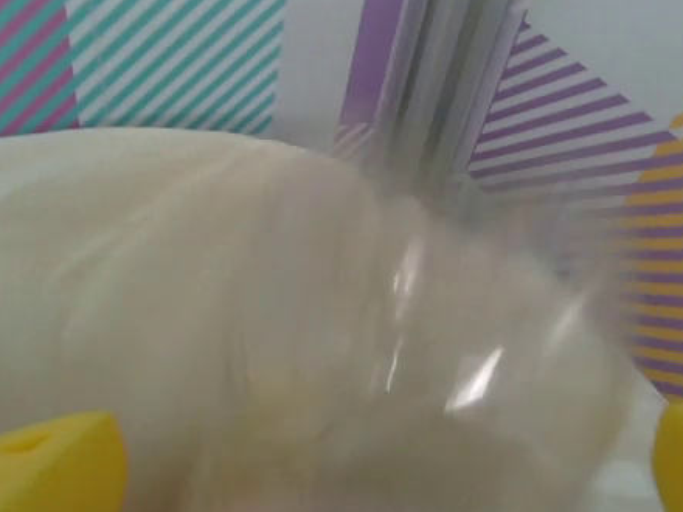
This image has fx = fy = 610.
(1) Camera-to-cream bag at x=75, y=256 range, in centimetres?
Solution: 23 cm.
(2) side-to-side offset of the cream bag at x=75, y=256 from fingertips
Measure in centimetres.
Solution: Left by 12 cm.
